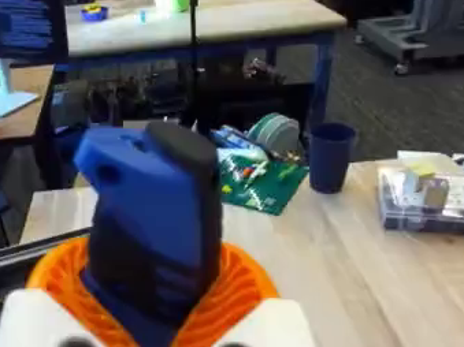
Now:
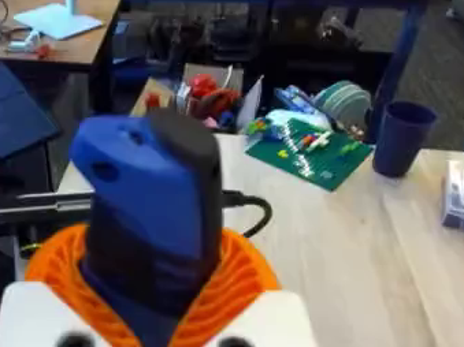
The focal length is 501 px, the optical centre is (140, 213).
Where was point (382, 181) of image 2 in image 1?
[321, 197]
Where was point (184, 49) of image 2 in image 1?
[121, 109]
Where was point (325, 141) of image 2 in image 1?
[262, 170]
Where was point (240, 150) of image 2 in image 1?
hidden
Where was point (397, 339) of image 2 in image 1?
[363, 343]
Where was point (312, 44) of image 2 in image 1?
[240, 85]
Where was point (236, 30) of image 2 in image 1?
[169, 84]
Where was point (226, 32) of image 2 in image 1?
[160, 86]
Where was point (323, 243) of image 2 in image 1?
[278, 265]
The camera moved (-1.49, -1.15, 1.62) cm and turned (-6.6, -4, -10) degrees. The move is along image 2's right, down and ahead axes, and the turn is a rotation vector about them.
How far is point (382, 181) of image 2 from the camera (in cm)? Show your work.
Match in image 1: (321, 197)
Lens distortion: small
Without the rotation = (321, 197) rotated by (6.6, 4, 10) degrees = (368, 174)
Shift in x = 368 - 382 = -14 px
Pixels from centre = 368 - 140 = 228 px
Depth = (focal length × move right - pixels from centre × move ahead) / shift = (501 × (-1.49) - 228 × 1.62) / (-14) = (-746.49 - 369.36) / (-14) = -1115.85 / (-14) = 79.7 cm
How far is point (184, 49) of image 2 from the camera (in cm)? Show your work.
Match in image 1: (121, 109)
Lens distortion: small
Without the rotation = (121, 109) rotated by (6.6, 4, 10) degrees = (180, 48)
Shift in x = 180 - 184 = -4 px, too small to triangulate
Depth ≈ 276.2 cm
